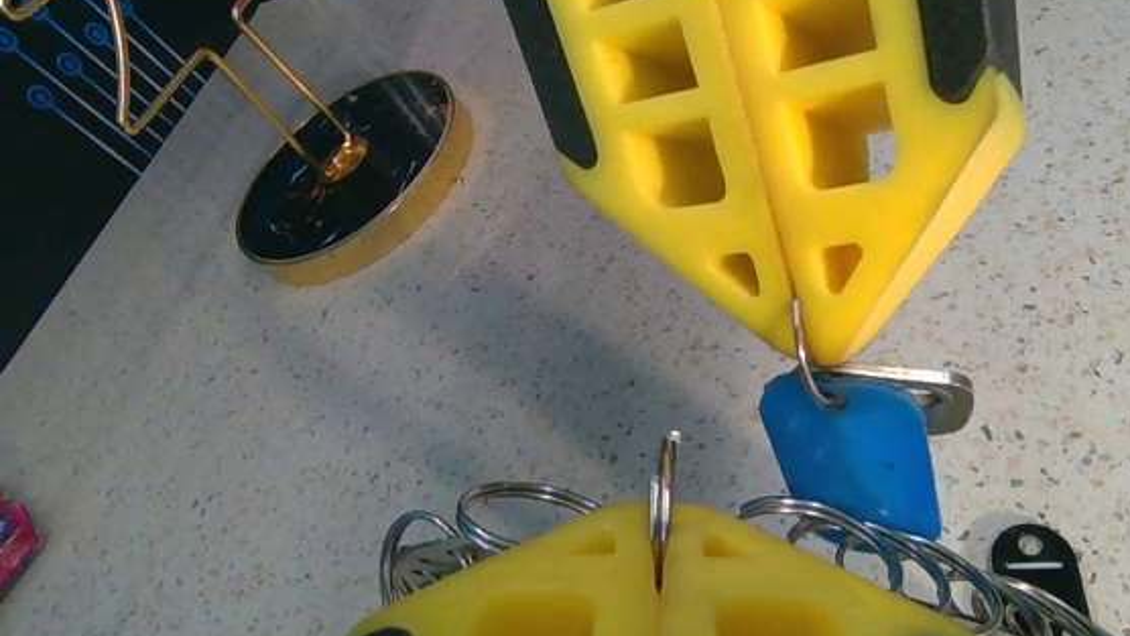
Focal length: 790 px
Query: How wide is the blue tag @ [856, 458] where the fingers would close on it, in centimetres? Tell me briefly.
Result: I'd say 2.4cm.
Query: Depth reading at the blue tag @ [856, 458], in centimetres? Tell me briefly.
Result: Approximately 10.3cm.
